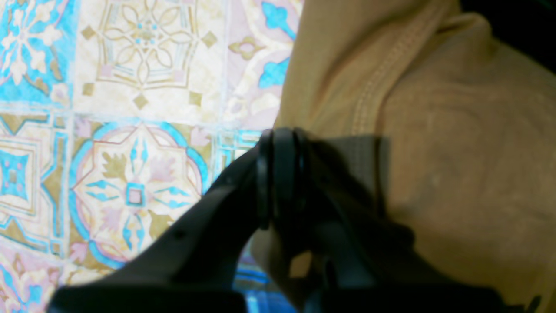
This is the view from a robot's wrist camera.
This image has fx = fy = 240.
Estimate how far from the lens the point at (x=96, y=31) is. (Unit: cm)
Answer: Depth: 13.8 cm.
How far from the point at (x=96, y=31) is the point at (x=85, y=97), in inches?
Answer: Just about 1.5 in.
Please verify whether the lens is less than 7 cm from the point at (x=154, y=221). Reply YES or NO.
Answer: NO
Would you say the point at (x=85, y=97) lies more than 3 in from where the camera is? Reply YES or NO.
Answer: YES
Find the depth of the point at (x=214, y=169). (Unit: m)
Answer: It's 0.133 m away.
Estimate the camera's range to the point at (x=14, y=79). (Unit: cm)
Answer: Depth: 14.5 cm.
